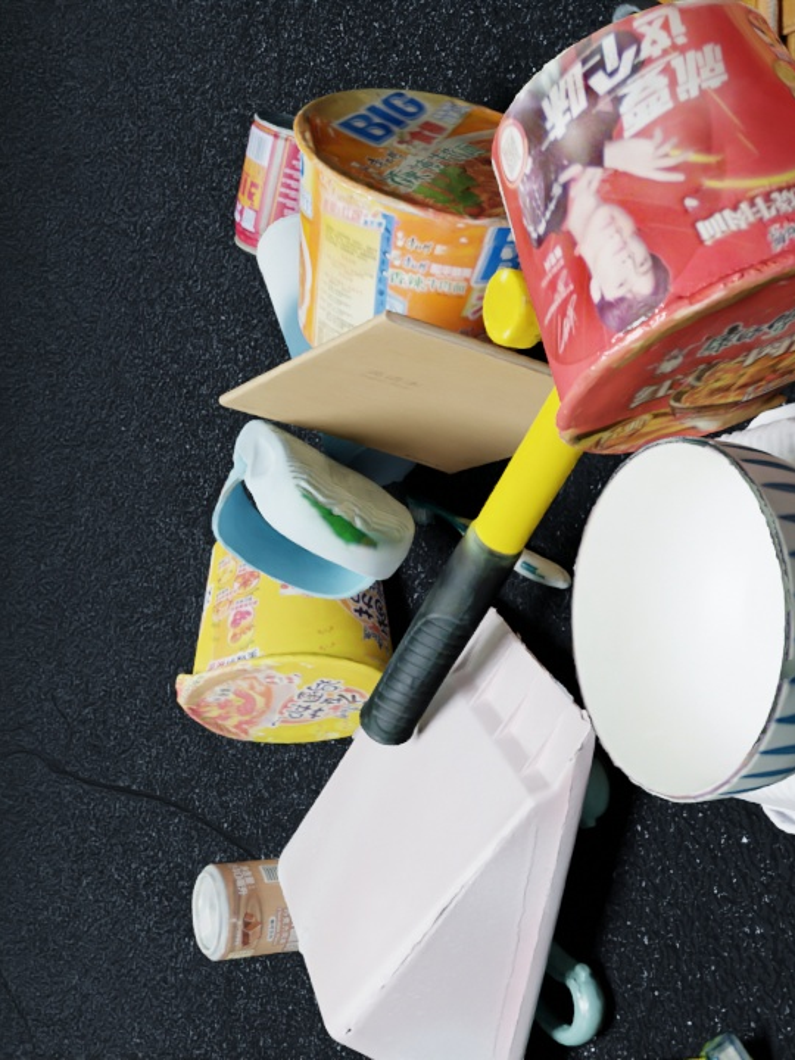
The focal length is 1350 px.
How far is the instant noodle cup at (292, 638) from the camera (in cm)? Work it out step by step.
Opposite edges: (200, 619), (386, 666)
Physical size across the line of sight ≈ 12.3 cm
Size in pixels = √((386 - 200)² + (666 - 619)²) = 192 px
Distance = focal length × physical size / size in pixels = 1350 × 12.3 / 192 = 86.5 cm
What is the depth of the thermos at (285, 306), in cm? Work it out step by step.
Opposite edges: (264, 230), (382, 485)
Physical size across the line of sight ≈ 18.6 cm
Size in pixels = √((382 - 264)² + (485 - 230)²) = 281 px
Distance = focal length × physical size / size in pixels = 1350 × 18.6 / 281 = 89.4 cm
